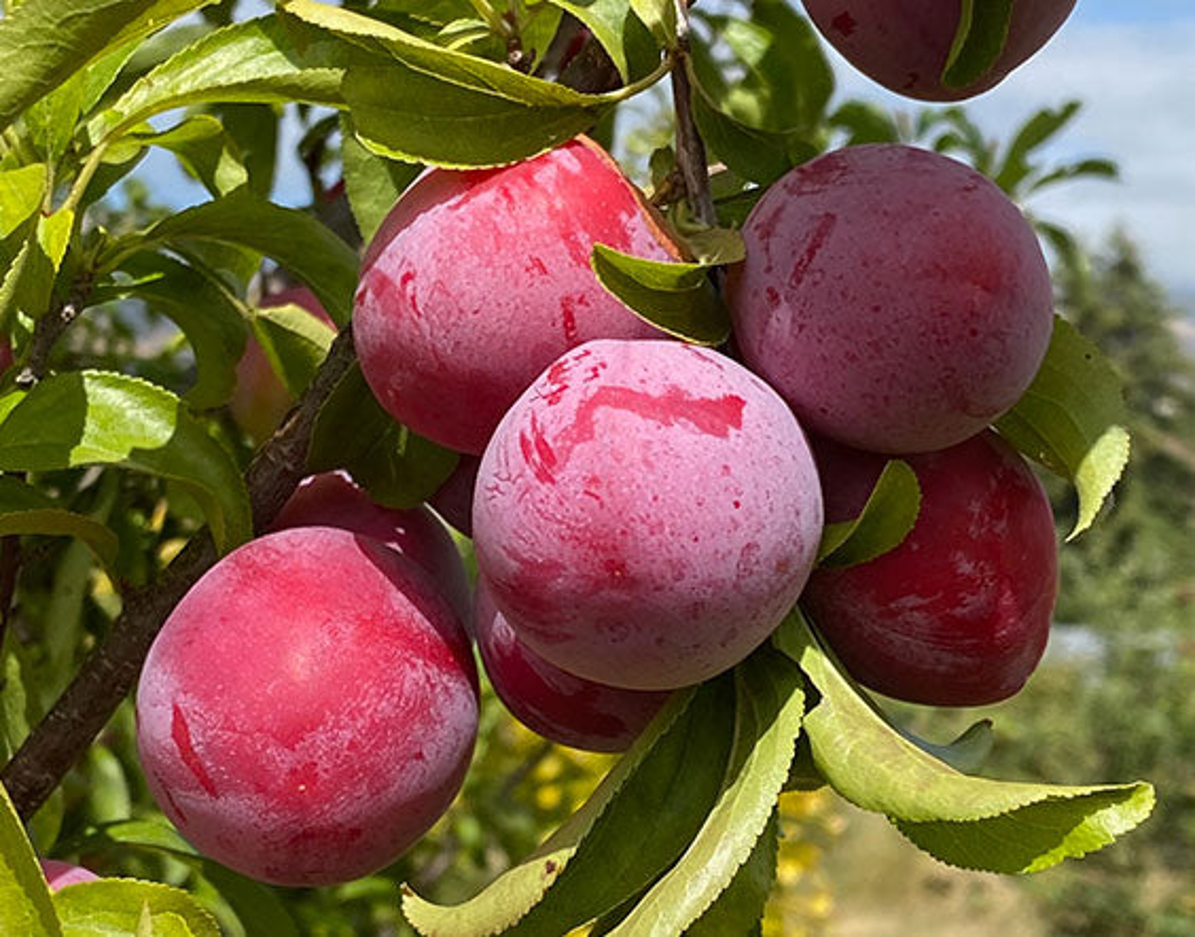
Can you tell how far the green leaf located at column 943, row 789 is from the camera?
Options: 34 centimetres | 66 centimetres | 17 centimetres
34 centimetres
Could you work out the distance between the plum with waxy bloom located at column 647, row 511 and the green leaf located at column 943, row 789?
Options: 6 centimetres | 3 centimetres | 11 centimetres
6 centimetres
Estimate the camera's range to the plum with waxy bloom located at column 647, row 511.
Options: 25 centimetres | 35 centimetres | 18 centimetres | 13 centimetres
35 centimetres
The plum located at column 308, row 706 is how far from the camera?
Options: 61 centimetres | 26 centimetres | 40 centimetres
40 centimetres
What depth does the camera see pixel column 18, row 90 at?
Options: 52 centimetres | 108 centimetres | 37 centimetres | 75 centimetres
37 centimetres
Could you estimate how far the plum cluster is from the camera?
Options: 11 centimetres | 6 centimetres | 35 centimetres | 19 centimetres
35 centimetres
Tell me the distance from the viewpoint to pixel column 246, row 639.
Options: 131 centimetres | 40 centimetres | 72 centimetres | 236 centimetres
40 centimetres
